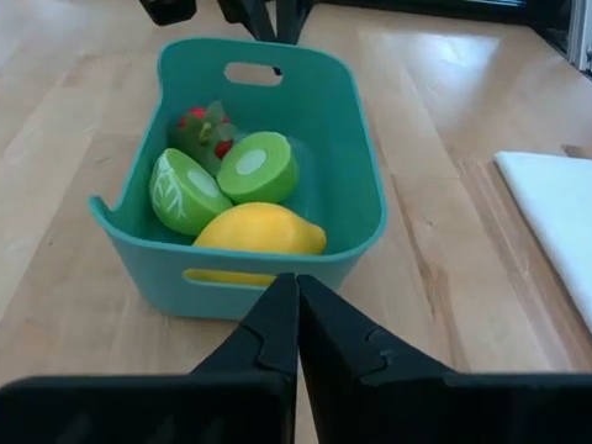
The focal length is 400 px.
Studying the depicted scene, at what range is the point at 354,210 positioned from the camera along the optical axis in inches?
6.70

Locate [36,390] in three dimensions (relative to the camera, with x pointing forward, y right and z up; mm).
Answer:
(33, -23, -15)

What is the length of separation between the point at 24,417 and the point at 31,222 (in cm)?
18.7

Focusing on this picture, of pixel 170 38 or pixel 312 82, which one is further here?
pixel 170 38

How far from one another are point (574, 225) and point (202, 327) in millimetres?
209

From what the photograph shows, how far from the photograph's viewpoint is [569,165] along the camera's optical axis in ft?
0.905

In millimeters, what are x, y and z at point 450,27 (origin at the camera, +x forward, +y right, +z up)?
(453, 168, 213)

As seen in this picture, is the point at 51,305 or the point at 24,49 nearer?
the point at 51,305

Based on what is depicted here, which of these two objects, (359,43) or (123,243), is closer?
(123,243)

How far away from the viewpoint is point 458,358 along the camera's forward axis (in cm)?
17.3

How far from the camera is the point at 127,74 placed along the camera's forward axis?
29.5 cm

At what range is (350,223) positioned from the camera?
6.76 inches

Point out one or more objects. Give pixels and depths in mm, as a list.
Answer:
- yellow lemon [259,231]: 150 mm

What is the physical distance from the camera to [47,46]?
12.16 inches

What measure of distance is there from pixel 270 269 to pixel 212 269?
1.9 centimetres

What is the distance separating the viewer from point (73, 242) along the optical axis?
0.600ft

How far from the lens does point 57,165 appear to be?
21.7 cm

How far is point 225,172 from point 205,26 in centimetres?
24.9
